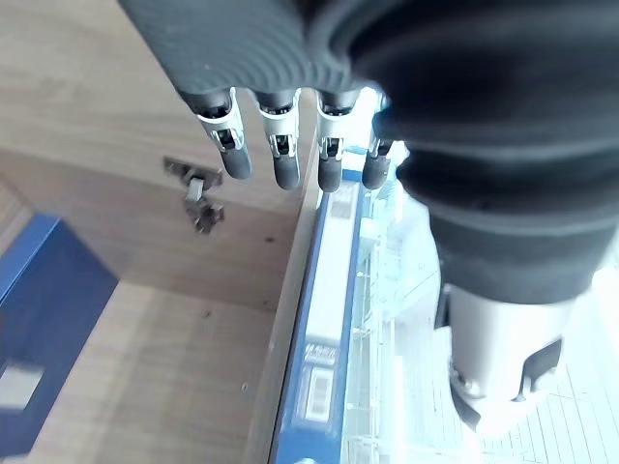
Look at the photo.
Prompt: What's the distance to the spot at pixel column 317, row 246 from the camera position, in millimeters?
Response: 198 millimeters

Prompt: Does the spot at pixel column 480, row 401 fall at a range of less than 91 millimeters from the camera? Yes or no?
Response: no

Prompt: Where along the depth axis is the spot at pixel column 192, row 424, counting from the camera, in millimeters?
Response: 470 millimeters

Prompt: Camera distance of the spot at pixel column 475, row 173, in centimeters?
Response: 6 centimeters

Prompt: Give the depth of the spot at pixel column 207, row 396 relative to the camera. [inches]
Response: 19 inches

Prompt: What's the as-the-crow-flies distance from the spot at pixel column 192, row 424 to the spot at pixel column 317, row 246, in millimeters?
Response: 447 millimeters

